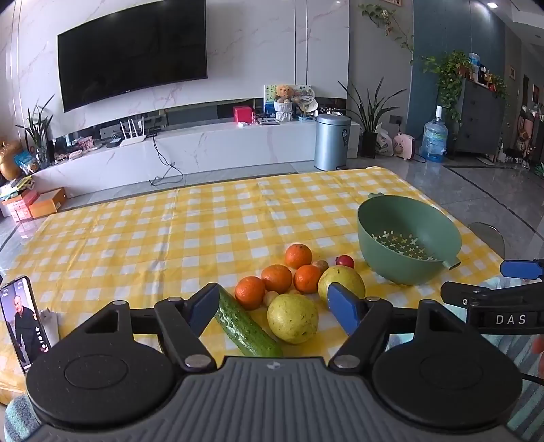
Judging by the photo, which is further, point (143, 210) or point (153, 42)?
point (153, 42)

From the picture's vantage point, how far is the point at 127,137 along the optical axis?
5.554 feet

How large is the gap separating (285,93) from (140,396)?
2089 millimetres

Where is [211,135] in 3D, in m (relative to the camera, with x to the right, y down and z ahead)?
(-0.440, -0.663, 1.713)

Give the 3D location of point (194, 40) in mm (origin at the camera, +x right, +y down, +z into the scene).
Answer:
(-562, -1340, 1393)

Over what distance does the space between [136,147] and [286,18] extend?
154.8 cm

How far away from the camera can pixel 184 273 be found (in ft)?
1.356

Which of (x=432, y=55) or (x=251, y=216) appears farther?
(x=432, y=55)

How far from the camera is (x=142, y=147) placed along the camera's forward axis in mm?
1599

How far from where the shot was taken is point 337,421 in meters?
0.041

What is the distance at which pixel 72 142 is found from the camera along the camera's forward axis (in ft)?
5.294

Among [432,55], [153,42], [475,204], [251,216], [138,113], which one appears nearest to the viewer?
[251,216]

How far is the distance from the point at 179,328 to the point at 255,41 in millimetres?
2121

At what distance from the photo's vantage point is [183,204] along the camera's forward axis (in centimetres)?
60.9

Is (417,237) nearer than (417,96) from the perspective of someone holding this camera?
Yes

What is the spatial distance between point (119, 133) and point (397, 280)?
2152 mm

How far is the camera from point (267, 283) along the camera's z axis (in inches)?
14.25

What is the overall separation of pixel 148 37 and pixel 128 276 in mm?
1814

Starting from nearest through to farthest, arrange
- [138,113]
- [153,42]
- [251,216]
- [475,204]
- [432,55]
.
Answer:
[251,216]
[153,42]
[475,204]
[138,113]
[432,55]

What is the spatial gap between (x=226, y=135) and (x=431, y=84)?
7.451 ft

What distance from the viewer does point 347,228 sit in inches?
20.34

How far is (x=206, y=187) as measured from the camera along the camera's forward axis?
0.685m

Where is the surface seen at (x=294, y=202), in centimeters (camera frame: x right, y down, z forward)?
(5.1, -6.0, 61.1)
